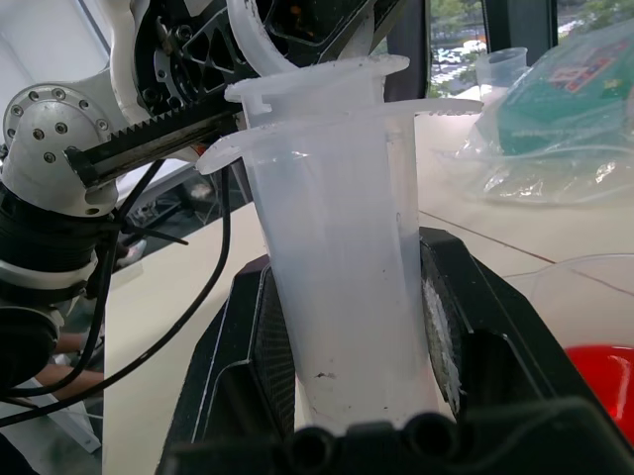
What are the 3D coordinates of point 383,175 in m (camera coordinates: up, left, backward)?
(0.011, -0.013, -0.072)

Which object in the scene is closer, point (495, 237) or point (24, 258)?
point (24, 258)

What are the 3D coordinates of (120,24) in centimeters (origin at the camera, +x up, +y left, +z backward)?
(6.6, 5.9, -11.9)

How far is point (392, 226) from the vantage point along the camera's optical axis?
7.5cm

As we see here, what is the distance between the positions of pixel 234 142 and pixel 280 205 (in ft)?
0.05

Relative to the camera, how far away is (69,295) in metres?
0.24

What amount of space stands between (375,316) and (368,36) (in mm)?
60

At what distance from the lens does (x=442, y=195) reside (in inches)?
18.89

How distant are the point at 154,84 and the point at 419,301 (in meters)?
0.10

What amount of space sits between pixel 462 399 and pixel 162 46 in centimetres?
12.2

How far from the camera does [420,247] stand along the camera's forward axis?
0.264 ft

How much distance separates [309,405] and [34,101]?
18.5cm

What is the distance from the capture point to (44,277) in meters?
0.22

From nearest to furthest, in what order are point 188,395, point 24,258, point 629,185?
point 188,395, point 24,258, point 629,185

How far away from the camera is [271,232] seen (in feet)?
0.26

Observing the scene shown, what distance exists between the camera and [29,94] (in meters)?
0.18

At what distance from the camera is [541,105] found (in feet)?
1.42

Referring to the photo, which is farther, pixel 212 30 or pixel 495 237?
pixel 495 237

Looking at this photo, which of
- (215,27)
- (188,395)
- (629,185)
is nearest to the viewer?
(188,395)

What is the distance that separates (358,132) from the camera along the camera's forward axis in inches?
2.71

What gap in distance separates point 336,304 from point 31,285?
212mm

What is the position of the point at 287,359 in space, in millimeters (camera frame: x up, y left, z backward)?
(-25, 5, -81)
